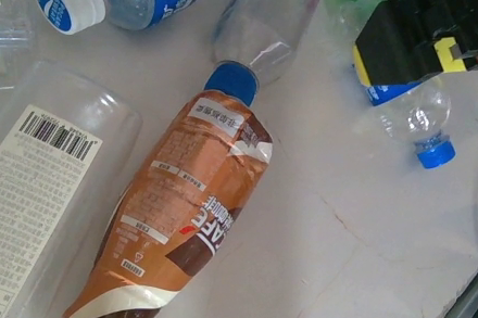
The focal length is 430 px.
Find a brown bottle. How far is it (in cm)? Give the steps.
Position in the image: (181, 206)
Opposite edges: (126, 193), (218, 249)
Span in the image = √((218 - 126)² + (249 - 193)²) = 108 px
Physical span ≈ 5.3 cm
Distance = focal length × physical span / span in the image = 430 × 5.3 / 108 = 21.1 cm
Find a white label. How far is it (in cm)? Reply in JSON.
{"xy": [13, 211], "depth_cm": 16.3}
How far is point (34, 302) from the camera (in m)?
0.164
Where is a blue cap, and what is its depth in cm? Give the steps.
Position in the image: (434, 153)
Opposite edges: (418, 158), (453, 148)
Span in the image = √((453 - 418)² + (158 - 148)²) = 36 px
Physical span ≈ 3.2 cm
Distance = focal length × physical span / span in the image = 430 × 3.2 / 36 = 38.2 cm
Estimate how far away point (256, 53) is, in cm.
27.3
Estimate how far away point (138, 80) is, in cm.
26.8
